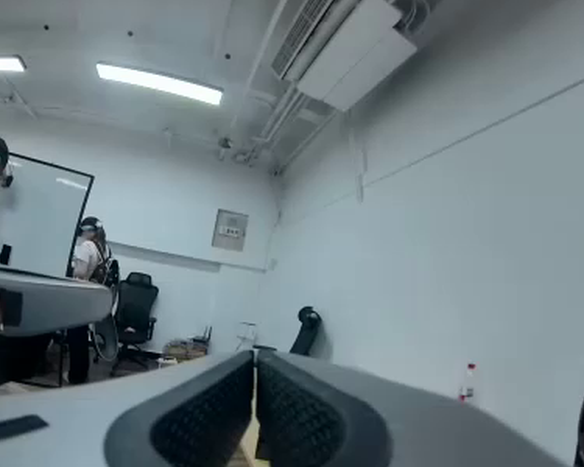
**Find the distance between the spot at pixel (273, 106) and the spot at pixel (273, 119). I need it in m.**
About 0.15 meters.

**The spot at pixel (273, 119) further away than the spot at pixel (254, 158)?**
No.

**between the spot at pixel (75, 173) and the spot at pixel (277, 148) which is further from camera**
The spot at pixel (277, 148), it's more distant.

